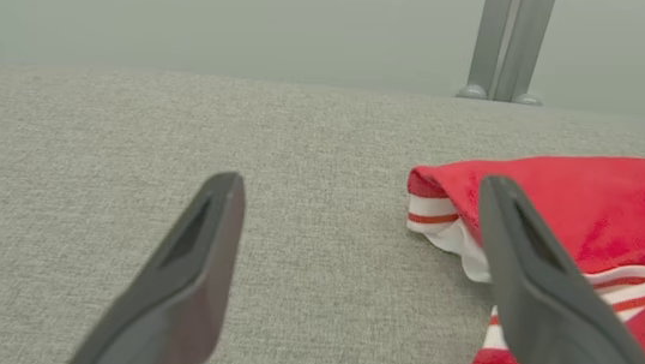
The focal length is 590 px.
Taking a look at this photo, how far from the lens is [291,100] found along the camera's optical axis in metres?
0.39

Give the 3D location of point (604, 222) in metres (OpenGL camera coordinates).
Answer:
(0.119, -0.017, -0.243)

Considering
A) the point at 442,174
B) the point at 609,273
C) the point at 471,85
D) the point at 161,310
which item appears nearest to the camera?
the point at 161,310

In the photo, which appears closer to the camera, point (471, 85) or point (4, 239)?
point (4, 239)

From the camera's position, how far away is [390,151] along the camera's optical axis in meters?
0.34

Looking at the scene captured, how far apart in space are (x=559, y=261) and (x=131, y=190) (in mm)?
241

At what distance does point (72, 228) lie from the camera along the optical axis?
264mm

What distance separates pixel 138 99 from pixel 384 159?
165 mm

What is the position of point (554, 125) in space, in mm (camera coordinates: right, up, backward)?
(157, 38, -390)

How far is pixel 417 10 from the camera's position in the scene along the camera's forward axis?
676 millimetres

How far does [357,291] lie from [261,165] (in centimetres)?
10.0

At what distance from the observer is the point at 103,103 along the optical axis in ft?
1.20

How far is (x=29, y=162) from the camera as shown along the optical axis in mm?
304

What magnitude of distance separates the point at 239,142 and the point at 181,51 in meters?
0.43

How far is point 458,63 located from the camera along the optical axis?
28.01 inches

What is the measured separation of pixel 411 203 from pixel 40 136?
0.21 meters

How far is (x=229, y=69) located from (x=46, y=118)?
1.308ft

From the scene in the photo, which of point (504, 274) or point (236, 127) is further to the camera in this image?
point (236, 127)

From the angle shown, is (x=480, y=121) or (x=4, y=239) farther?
(x=480, y=121)

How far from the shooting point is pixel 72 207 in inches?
10.83

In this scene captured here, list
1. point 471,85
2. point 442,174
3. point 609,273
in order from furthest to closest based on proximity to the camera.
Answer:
point 471,85 → point 442,174 → point 609,273

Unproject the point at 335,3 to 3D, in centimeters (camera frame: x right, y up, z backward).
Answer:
(1.4, 20.9, -67.6)

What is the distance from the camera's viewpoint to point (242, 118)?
0.36m
